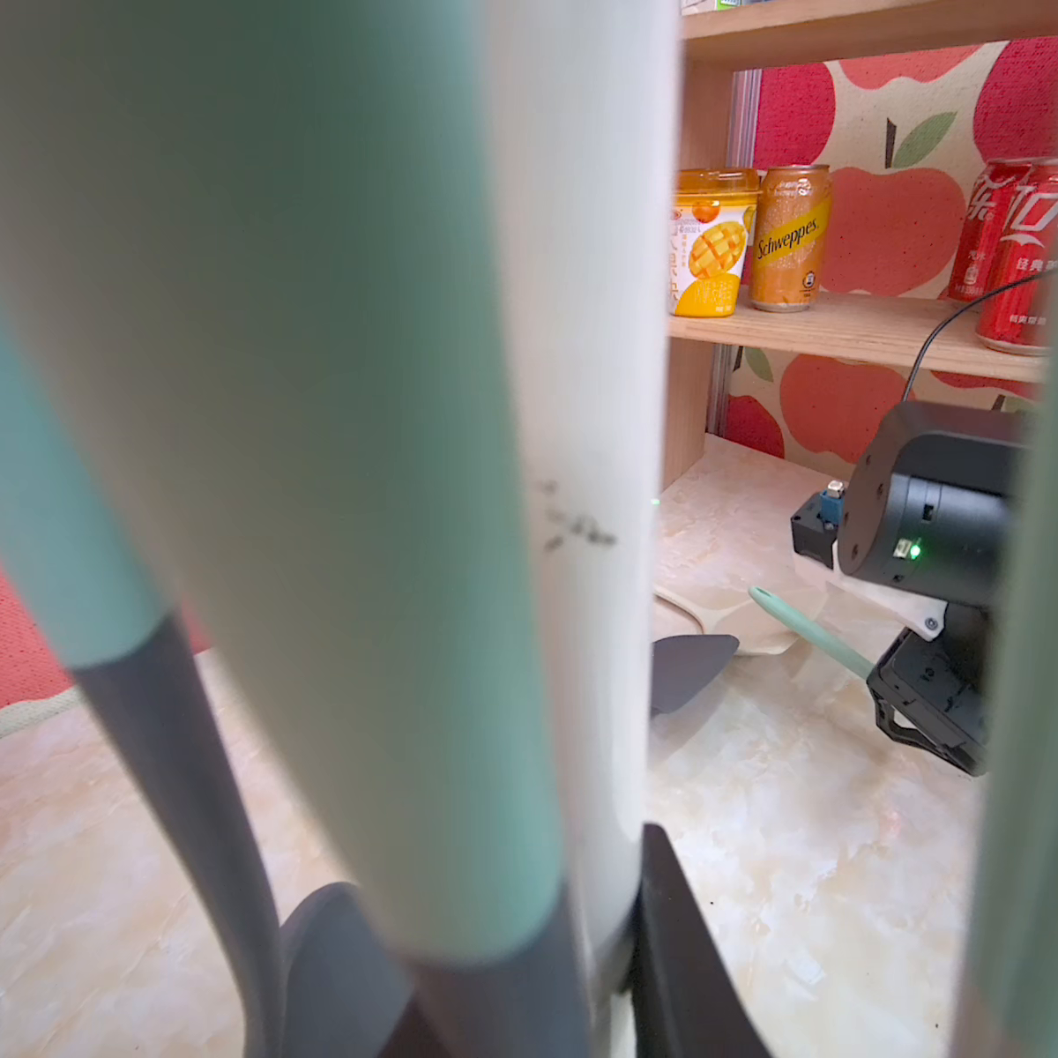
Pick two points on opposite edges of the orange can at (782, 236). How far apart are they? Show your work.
True span: about 6.1 cm
Opposite edges: (755, 233), (824, 241)
Apparent span = sqrt((824 - 755)^2 + (241 - 233)^2) = 69 px
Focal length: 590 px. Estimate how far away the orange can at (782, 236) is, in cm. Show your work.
Depth = focal length * true span / apparent span = 590 * 6.1 / 69 = 52.2 cm
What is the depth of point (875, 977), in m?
0.29
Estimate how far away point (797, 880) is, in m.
0.33
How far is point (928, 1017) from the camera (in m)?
0.28
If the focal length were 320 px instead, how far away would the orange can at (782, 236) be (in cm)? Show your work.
Depth = focal length * true span / apparent span = 320 * 6.1 / 69 = 28.3 cm
